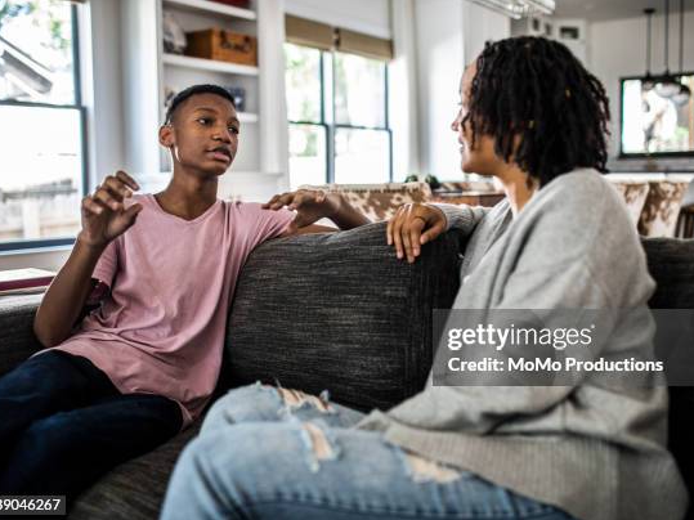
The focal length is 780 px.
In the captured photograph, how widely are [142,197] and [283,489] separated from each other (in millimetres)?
1117

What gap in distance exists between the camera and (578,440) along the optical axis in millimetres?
1051

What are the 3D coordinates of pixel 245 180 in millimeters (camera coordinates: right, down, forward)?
(-714, -556, 5526)

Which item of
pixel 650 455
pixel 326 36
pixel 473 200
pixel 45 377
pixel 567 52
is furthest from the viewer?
pixel 326 36

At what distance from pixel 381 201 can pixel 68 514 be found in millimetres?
2379

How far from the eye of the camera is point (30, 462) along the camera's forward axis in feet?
4.48

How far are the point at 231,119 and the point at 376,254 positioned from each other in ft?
1.88

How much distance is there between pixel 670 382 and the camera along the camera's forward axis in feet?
4.64

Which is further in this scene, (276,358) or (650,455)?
(276,358)

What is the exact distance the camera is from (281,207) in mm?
1916

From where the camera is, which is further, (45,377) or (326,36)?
(326,36)

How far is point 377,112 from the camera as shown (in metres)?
8.07

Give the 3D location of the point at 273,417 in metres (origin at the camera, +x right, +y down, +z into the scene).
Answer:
(-0.12, 0.26, 1.28)

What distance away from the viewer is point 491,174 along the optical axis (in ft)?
4.45

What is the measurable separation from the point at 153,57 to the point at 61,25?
0.58 m

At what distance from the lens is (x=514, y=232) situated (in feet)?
3.86

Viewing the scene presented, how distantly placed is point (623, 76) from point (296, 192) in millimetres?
9435

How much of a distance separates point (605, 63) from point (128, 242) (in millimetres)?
9760

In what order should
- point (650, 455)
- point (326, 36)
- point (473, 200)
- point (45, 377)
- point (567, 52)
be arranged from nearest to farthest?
point (650, 455) → point (567, 52) → point (45, 377) → point (473, 200) → point (326, 36)

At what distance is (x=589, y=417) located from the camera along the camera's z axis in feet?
3.49

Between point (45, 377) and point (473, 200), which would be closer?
point (45, 377)

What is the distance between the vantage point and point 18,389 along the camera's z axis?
5.06 ft

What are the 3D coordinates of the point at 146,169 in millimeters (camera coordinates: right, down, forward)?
(-1292, -584, 5072)
